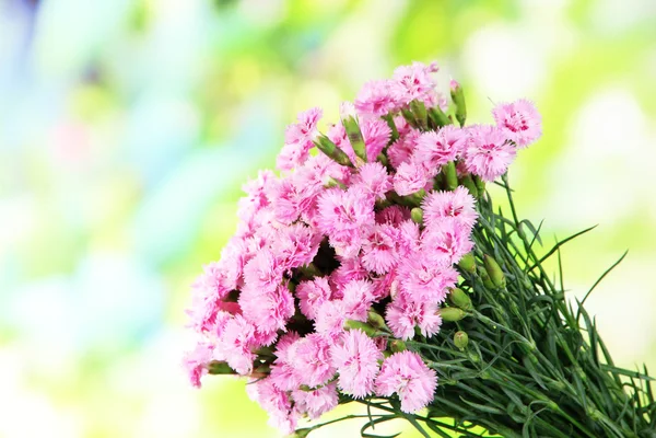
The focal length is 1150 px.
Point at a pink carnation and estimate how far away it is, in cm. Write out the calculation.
Position in the image: (355, 362)
Edge pixels: (353, 330), (359, 398)
Size in pixels = sqrt((359 - 353)**2 + (398 - 330)**2) = 68 px
True size ~ 2.9 cm
Distance from the camera = focal length * true size / size in pixels = 1150 * 2.9 / 68 = 49.0 cm
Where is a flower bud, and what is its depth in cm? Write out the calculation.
Position in the image: (458, 101)
Edge pixels: (453, 79), (463, 125)
Size in pixels = sqrt((463 - 453)**2 + (125 - 79)**2) = 47 px
True size ~ 2.3 cm
Distance from the camera = focal length * true size / size in pixels = 1150 * 2.3 / 47 = 56.3 cm
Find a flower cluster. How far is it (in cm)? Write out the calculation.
Position in the image: (352, 250)
Edge pixels: (250, 394), (460, 89)
Size in pixels = sqrt((460 - 250)**2 + (394 - 89)**2) = 370 px
True size ~ 16.7 cm
Distance from the camera = focal length * true size / size in pixels = 1150 * 16.7 / 370 = 51.9 cm
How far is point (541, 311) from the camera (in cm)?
54.6
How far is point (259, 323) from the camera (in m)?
0.515
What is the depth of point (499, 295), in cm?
53.6
